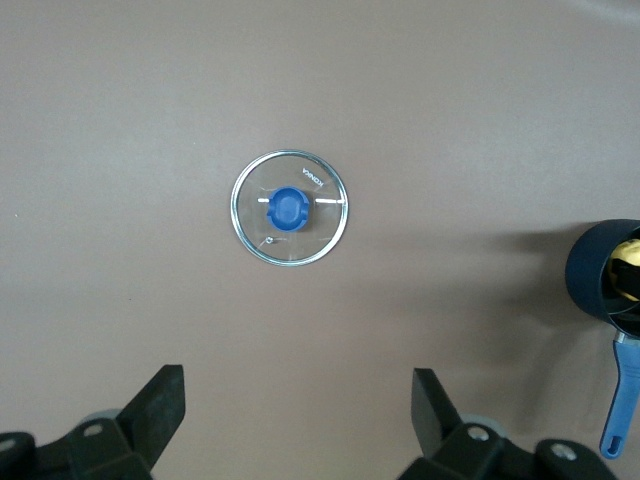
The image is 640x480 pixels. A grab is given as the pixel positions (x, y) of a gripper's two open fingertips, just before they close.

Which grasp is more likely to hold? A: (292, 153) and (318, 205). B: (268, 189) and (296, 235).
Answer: B

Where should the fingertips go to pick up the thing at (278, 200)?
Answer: [[276, 182], [301, 234]]

